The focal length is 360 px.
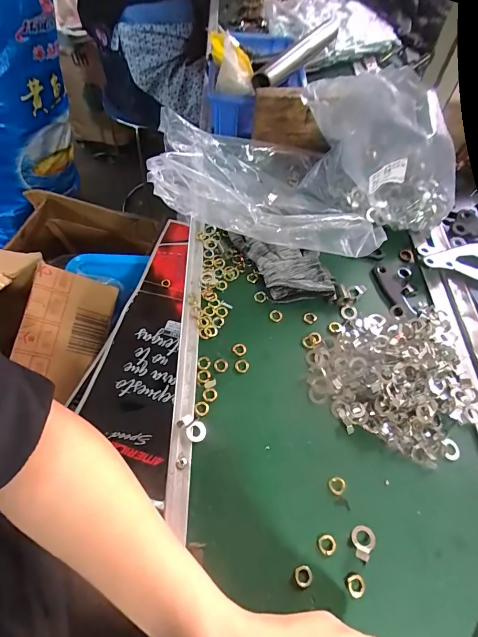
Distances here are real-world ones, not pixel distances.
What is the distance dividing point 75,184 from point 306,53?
3.434 ft

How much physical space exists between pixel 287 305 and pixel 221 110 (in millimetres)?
310

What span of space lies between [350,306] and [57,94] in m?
1.118

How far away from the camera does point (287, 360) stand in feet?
1.130

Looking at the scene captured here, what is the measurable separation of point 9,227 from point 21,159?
240 millimetres

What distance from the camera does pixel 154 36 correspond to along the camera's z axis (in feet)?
2.696

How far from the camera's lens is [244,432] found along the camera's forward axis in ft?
1.008

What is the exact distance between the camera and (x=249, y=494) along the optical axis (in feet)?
0.936

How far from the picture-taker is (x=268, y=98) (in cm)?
42.3

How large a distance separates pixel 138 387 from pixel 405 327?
0.315 m

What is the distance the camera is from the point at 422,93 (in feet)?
1.108

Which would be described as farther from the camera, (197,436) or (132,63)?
(132,63)

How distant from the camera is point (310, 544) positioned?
268 millimetres

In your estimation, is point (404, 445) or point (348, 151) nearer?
point (404, 445)

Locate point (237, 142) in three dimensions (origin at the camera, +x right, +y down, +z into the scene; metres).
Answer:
(-0.002, -0.228, 0.465)

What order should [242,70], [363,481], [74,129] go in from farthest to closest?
[74,129] → [242,70] → [363,481]

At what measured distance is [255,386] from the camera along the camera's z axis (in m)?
0.330

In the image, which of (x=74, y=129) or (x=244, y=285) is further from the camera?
(x=74, y=129)

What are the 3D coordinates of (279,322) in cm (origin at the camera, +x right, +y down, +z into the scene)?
(4.2, 0.4, 36.7)

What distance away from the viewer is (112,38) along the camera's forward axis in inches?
31.59

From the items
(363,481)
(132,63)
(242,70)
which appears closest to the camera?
(363,481)

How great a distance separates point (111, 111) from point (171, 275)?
2.587 ft

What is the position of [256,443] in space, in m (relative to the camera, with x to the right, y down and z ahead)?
(0.015, 0.105, 0.303)
